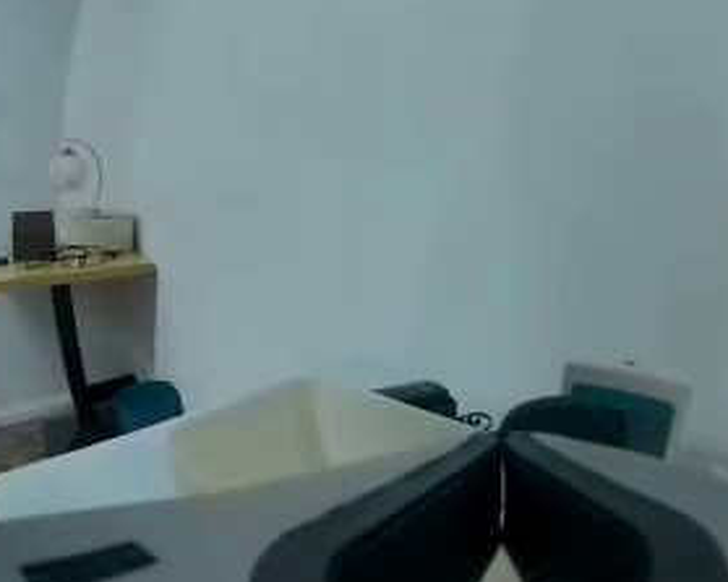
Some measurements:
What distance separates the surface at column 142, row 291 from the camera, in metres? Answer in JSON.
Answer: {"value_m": 1.489}
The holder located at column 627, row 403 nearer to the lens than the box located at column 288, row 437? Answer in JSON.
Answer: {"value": true}
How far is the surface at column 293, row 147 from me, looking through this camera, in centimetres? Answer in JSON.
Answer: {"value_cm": 70.1}
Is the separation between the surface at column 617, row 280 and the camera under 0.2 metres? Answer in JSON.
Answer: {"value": false}
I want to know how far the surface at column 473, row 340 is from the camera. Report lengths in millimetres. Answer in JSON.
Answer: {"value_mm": 476}
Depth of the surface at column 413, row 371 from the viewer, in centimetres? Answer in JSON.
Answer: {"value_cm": 55.8}
